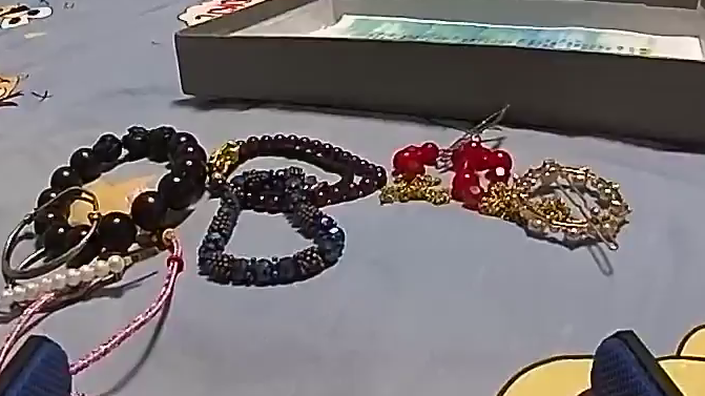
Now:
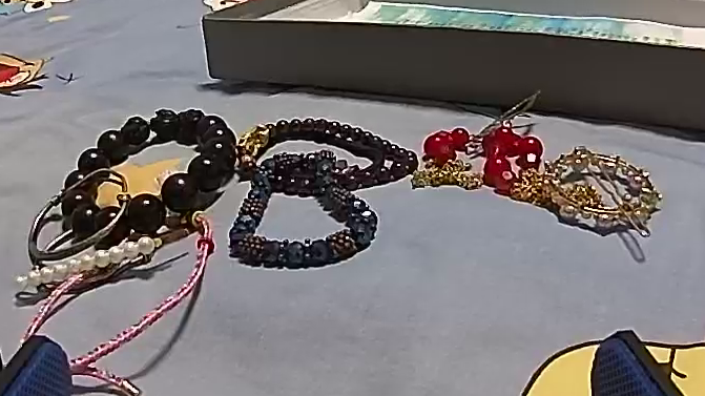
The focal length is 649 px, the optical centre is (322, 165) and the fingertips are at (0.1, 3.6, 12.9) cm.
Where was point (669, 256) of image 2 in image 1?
[637, 269]
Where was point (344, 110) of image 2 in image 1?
[314, 126]
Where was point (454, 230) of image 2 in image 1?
[421, 246]
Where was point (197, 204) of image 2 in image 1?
[167, 222]
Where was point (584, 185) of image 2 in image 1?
[553, 198]
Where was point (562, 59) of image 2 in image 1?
[534, 71]
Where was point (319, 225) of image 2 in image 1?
[287, 242]
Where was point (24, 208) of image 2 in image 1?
out of view
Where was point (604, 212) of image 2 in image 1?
[573, 225]
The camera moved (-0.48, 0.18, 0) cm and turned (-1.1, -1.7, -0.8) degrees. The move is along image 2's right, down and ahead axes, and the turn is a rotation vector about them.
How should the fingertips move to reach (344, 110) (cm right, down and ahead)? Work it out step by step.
Match in image 1: (314, 126)
Lens distortion: small
Corrected for the turn = (314, 126) rotated by (1.1, 1.7, 0.8) degrees = (334, 114)
Disparity in x = 334 - 344 = -10 px
Pixels from centre = 334 - 322 = 12 px
Depth = (focal length * move right - pixels from centre * move ahead) / disparity = (649 * (-0.48) - 12 * 0) / (-10) = (-311.52 - 0) / (-10) = -311.52 / (-10) = 31.2 cm
Right of the camera = (x - centre x) * depth / focal length = (344 - 322) * 31.2 / 649 = 1.1 cm
Down from the camera = (y - centre y) * depth / focal length = (110 - 165) * 31.2 / 649 = -2.6 cm
From the fingertips = (right, down, depth) - fingertips = (1.1, -2.6, 31.2) - (0.1, 3.6, 12.9) = (1.0, -6.2, 18.3) cm
Would the fingertips close on that exact spot? no
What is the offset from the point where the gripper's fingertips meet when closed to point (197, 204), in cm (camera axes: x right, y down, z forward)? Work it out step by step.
Match in image 1: (167, 222)
Lens distortion: too large to triangulate
Depth ~ 23.8 cm
Right of the camera = (x - centre x) * depth / focal length = (197 - 322) * 23.8 / 649 = -4.6 cm
Down from the camera = (y - centre y) * depth / focal length = (204 - 165) * 23.8 / 649 = 1.4 cm
From the fingertips = (right, down, depth) - fingertips = (-4.6, 1.4, 23.8) - (0.1, 3.6, 12.9) = (-4.7, -2.2, 10.9) cm
Would the fingertips close on that exact spot? no
